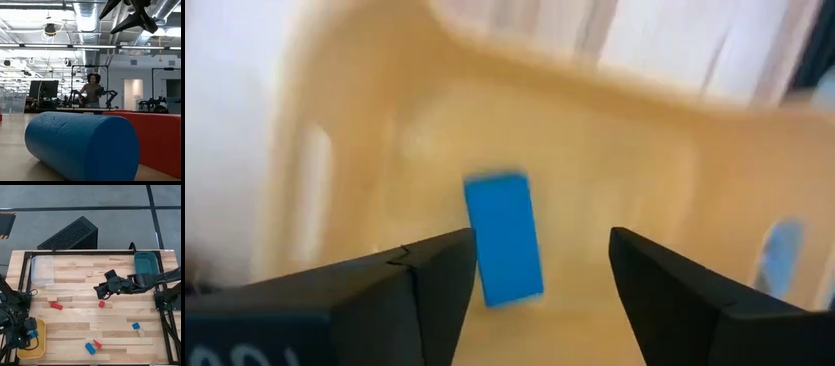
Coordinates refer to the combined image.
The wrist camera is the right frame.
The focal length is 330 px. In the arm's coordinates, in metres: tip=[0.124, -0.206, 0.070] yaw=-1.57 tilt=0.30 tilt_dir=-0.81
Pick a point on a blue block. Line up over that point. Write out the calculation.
Blue block: at (504, 239)
Where the gripper would land: (510, 209)
Gap right in the image ≈ -0.003 m
Gap up in the image ≈ -0.014 m
Image right, in the arm's axes = (cos(yaw), sin(yaw)) = (cos(-1.57), sin(-1.57)) = (0.001, -1.000)
Image up, in the arm's axes = (-sin(yaw), cos(yaw)) = (1.000, 0.001)
Move = gap right × image right + gap up × image up = -0.003 × (0.001, -1.000) + (-0.014) × (1.000, 0.001) = (-0.014, 0.003) m
Goal = tip + move = (0.124, -0.206) + (-0.014, 0.003) = (0.110, -0.203) m
Distance to move = √((-0.014)² + 0.003²) = 0.014 m
Lined up already (within 0.02 m)? 0.014 < 0.02, so yes
